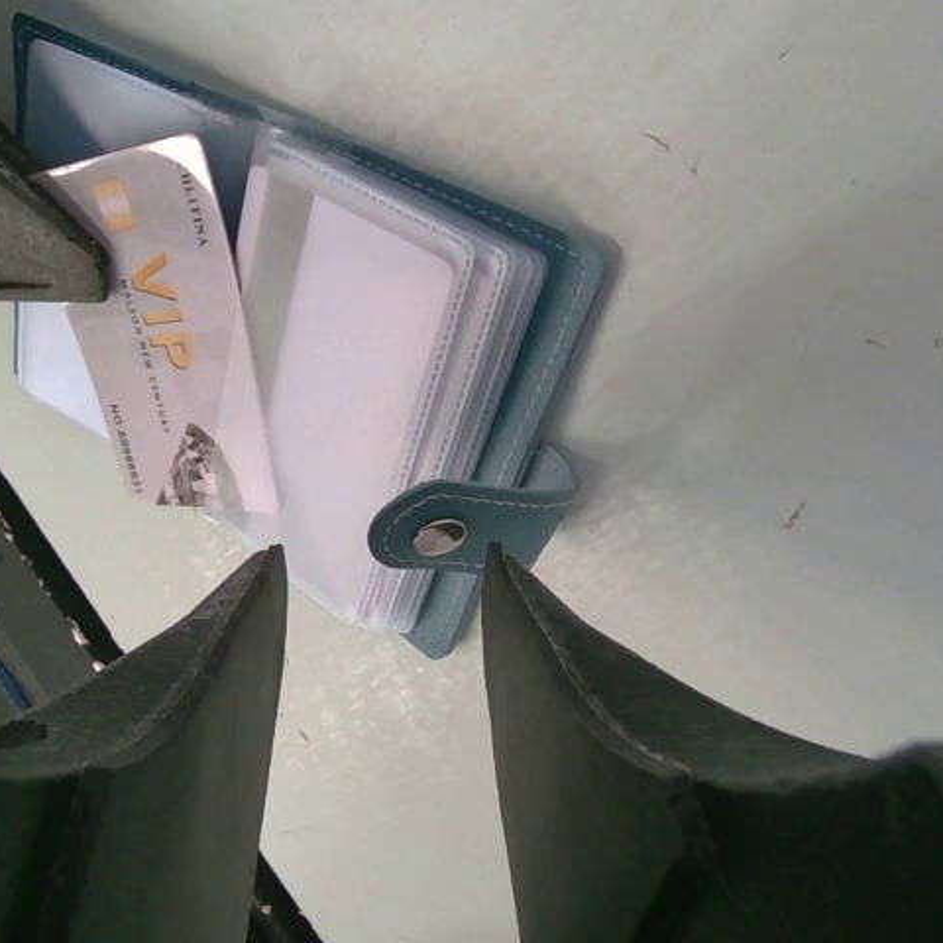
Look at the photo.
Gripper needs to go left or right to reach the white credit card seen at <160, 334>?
left
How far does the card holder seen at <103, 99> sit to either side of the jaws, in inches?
left 2.5 in
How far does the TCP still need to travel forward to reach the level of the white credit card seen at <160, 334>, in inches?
approx. 2.8 in
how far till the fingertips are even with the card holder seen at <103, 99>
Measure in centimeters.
approx. 10.4 cm
